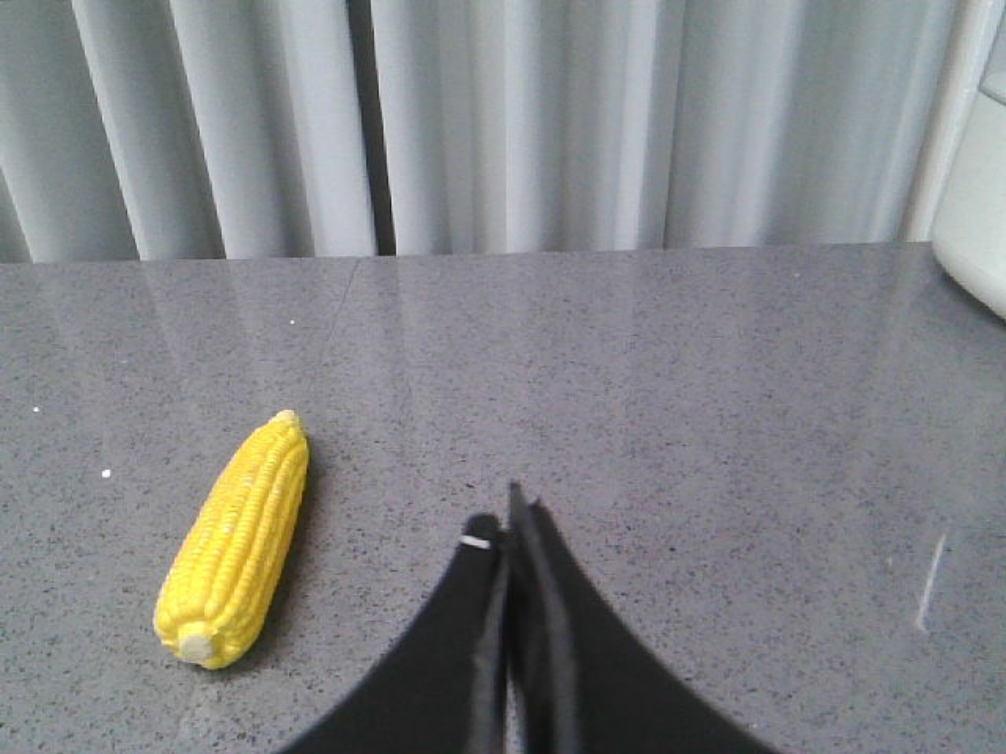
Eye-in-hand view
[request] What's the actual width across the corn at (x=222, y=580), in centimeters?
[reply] 4.7 centimeters
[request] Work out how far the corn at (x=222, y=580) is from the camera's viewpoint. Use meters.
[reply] 0.354 meters
